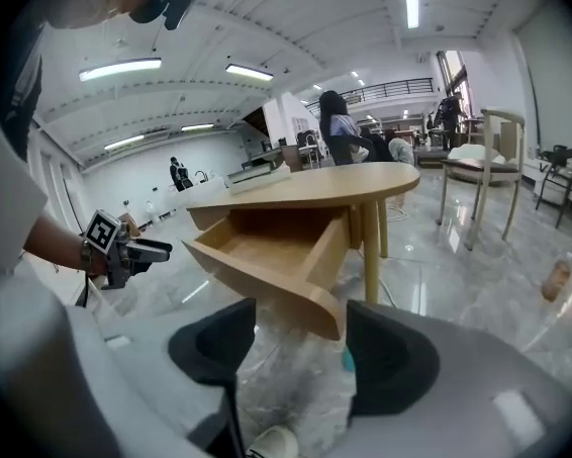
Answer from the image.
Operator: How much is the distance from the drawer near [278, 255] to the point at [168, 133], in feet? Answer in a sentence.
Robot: The 3D distance between the drawer near [278, 255] and the point at [168, 133] comes to 21.1 feet.
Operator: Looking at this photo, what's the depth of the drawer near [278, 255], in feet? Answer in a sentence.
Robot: The camera is separated from the drawer near [278, 255] by 1.0 feet.
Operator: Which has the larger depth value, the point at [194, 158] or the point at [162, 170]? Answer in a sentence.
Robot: Of the point at [194, 158] and the point at [162, 170], the one with the larger depth is the point at [194, 158].
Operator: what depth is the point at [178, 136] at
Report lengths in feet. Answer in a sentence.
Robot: The camera sees the point at [178, 136] at a depth of 14.4 feet.
